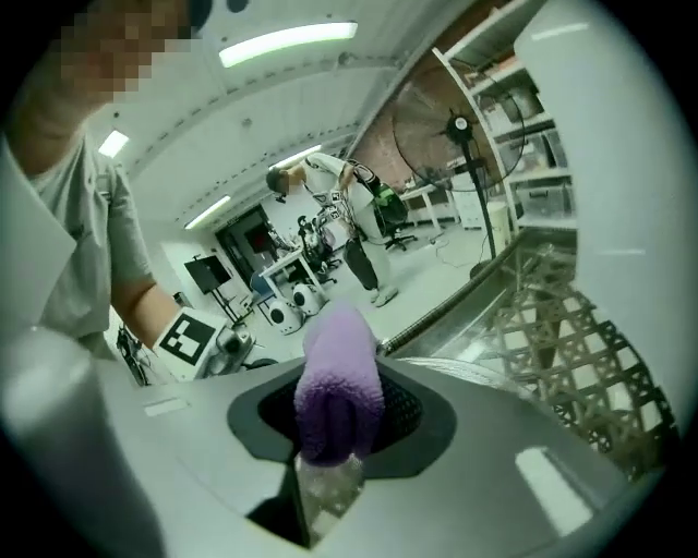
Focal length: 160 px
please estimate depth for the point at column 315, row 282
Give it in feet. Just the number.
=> 6.8
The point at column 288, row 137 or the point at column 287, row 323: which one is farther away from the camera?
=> point at column 288, row 137
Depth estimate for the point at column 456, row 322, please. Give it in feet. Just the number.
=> 0.6
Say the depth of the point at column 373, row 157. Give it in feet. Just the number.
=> 11.2
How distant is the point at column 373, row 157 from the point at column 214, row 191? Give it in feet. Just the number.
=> 12.2
